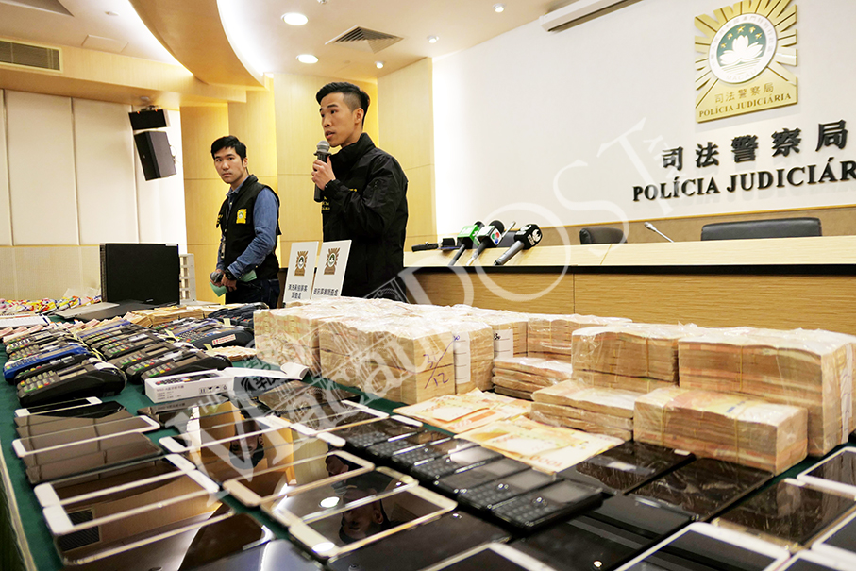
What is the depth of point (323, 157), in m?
2.19
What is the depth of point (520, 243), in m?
2.58
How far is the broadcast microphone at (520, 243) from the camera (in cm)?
261.7
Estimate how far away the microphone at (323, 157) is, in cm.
222.0
